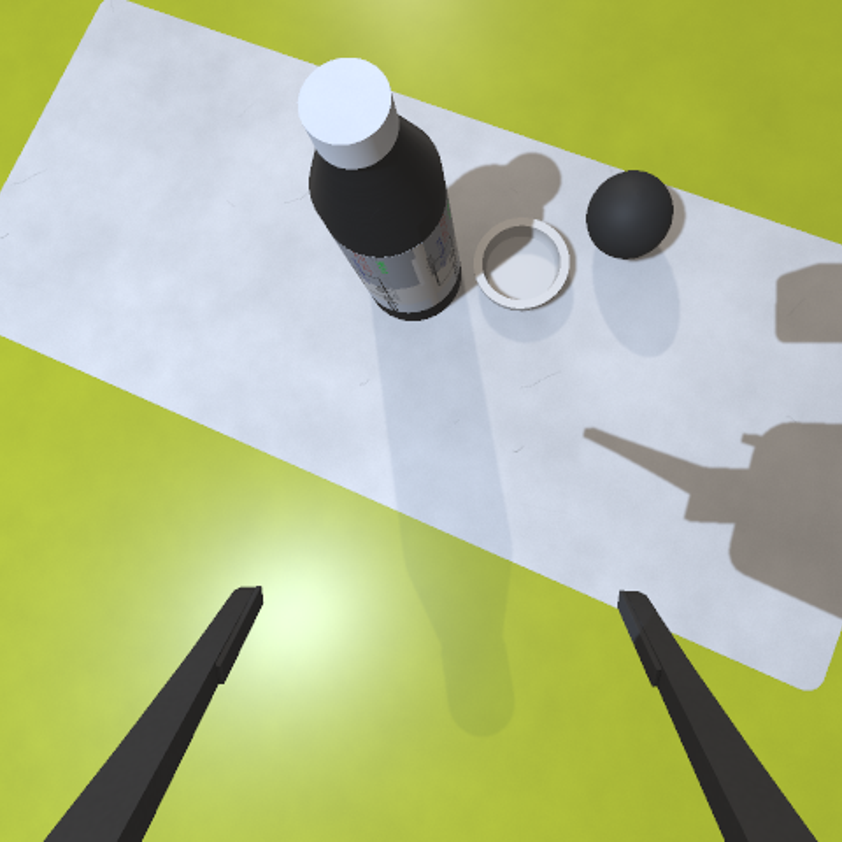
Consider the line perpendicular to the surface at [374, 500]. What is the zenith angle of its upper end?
about 2°
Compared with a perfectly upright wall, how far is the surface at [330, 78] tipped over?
about 90°
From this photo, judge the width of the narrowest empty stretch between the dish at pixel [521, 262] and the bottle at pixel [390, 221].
about 0.7 centimetres
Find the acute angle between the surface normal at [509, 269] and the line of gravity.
about 0°
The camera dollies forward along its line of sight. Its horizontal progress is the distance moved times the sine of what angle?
about 11°
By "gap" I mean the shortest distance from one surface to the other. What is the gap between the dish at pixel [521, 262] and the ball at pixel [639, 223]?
about 1.3 centimetres
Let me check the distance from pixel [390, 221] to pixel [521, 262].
about 11.8 centimetres
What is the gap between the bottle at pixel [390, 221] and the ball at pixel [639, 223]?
about 6.8 centimetres
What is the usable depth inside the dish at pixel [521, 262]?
about 0.9 centimetres
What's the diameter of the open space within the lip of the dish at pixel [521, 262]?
about 4.2 centimetres
